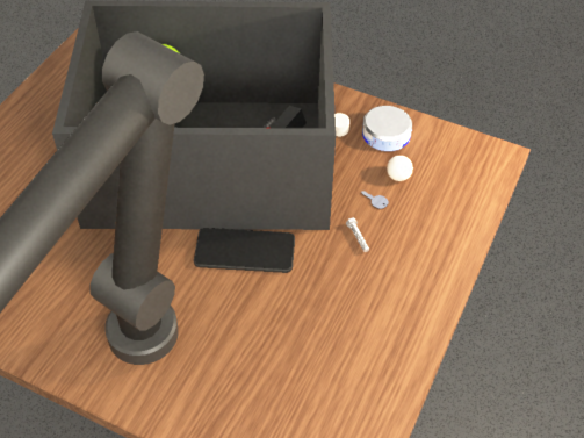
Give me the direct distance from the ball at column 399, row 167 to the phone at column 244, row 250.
Approx. 0.29 metres
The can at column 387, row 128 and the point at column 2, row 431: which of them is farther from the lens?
The point at column 2, row 431
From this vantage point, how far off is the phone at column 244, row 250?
Approx. 1.36 metres
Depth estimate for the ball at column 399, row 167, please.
Approx. 1.42 metres
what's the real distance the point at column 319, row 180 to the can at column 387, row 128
Approx. 0.25 metres
